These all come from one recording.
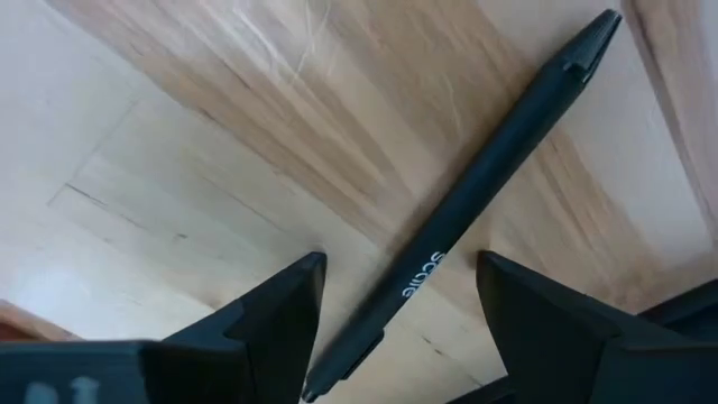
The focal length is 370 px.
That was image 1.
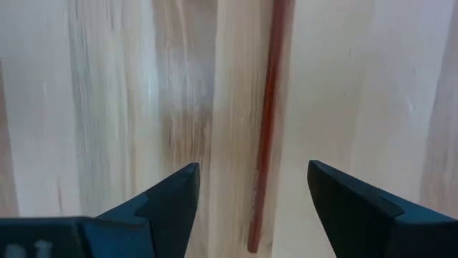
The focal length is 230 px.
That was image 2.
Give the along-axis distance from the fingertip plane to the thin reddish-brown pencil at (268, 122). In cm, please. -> 4.0 cm.
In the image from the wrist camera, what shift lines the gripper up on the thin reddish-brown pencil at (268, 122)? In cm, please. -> Right: 1.3 cm / up: 1.1 cm.
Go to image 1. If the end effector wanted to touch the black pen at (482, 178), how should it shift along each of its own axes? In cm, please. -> Right: 1.9 cm / up: 3.1 cm / back: 1.1 cm.
